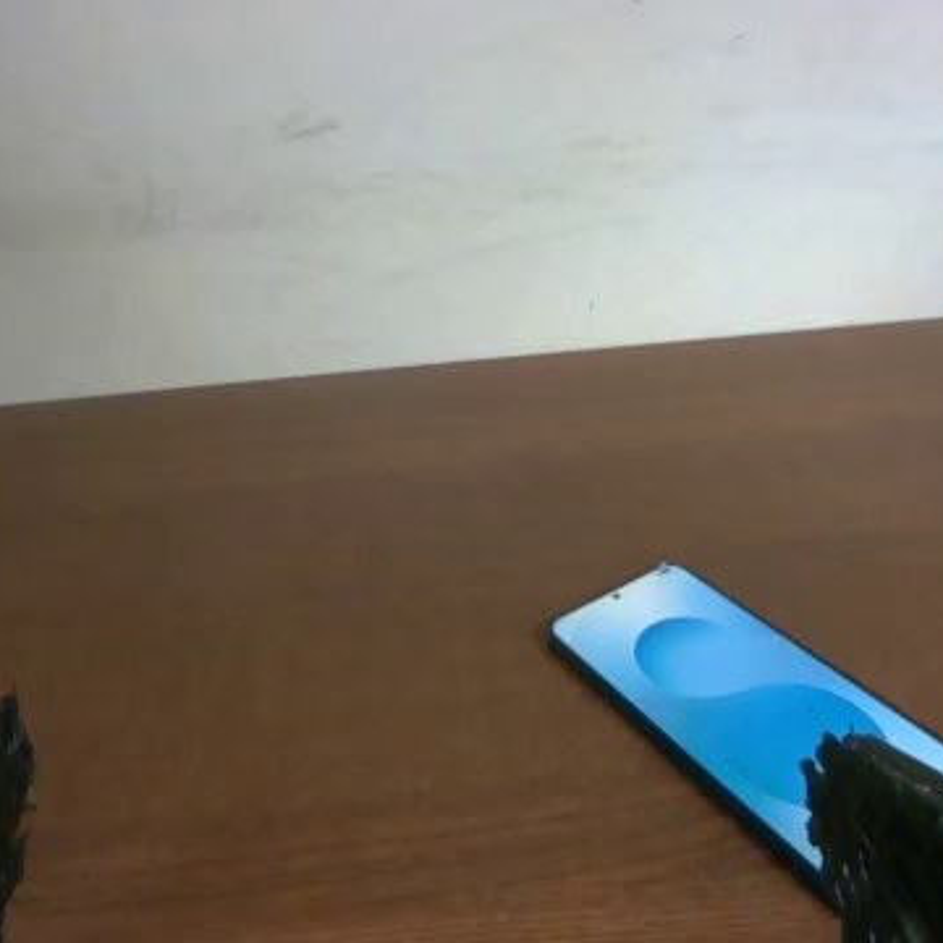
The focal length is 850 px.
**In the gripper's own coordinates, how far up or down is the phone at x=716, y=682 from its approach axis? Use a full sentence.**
The TCP, moving up or down in gripper coordinates to center on the phone at x=716, y=682, needs to go 14.1 centimetres down.

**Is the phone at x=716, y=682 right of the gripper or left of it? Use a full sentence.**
Horizontally, the phone at x=716, y=682 is offset from the gripper to the right.

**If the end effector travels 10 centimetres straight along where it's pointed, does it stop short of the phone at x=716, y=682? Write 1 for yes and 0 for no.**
1

